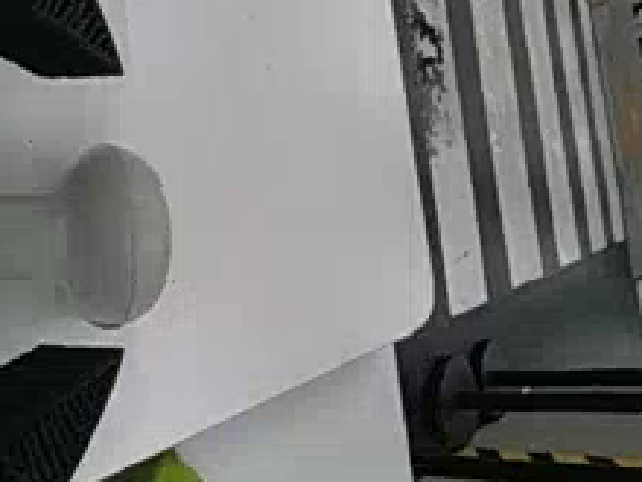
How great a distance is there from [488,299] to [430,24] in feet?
3.914

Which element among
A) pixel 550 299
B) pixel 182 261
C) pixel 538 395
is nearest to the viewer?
pixel 182 261

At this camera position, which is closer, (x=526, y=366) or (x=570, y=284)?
(x=526, y=366)

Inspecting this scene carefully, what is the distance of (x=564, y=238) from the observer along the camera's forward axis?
3.939m

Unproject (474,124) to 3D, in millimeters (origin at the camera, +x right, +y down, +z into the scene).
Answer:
(702, -535, 2863)

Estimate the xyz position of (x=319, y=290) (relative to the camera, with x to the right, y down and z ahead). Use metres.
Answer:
(-0.001, 0.033, 0.428)

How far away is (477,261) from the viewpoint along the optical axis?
2696 millimetres

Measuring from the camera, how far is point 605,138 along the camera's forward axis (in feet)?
18.083

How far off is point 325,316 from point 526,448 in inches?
82.08

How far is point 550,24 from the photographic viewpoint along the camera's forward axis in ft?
14.325

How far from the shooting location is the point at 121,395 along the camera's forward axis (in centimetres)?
29.5

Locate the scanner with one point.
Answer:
(118, 235)

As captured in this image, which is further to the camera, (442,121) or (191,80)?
(442,121)

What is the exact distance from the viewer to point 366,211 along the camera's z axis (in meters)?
0.489

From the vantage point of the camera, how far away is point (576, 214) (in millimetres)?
4257

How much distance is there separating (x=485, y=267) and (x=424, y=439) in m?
0.922

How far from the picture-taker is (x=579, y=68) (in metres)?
4.996

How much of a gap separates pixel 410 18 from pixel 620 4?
4.587 meters
